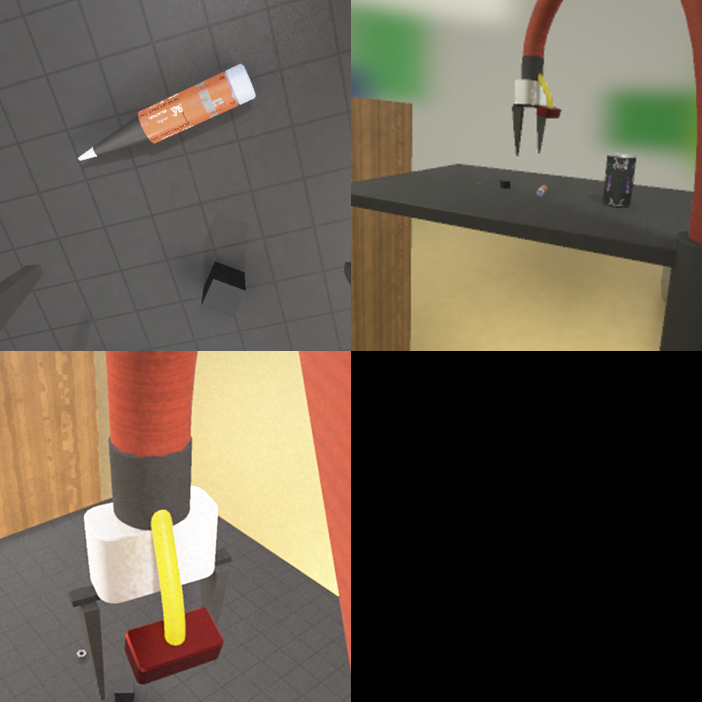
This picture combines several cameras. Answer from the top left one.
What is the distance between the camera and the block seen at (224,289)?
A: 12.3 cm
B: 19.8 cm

B: 19.8 cm

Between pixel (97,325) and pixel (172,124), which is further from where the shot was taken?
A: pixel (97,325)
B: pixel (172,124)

A: pixel (97,325)

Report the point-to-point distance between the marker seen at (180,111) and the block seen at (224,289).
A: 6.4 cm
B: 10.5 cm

B: 10.5 cm

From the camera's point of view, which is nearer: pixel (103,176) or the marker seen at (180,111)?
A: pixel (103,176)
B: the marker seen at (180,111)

B: the marker seen at (180,111)

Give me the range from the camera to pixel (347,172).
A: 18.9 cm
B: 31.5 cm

A: 18.9 cm

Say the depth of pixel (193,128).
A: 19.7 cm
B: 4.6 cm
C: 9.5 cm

A: 19.7 cm

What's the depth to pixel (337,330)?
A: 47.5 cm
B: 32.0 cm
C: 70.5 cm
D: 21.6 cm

D: 21.6 cm

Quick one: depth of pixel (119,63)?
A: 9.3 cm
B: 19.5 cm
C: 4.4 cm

B: 19.5 cm

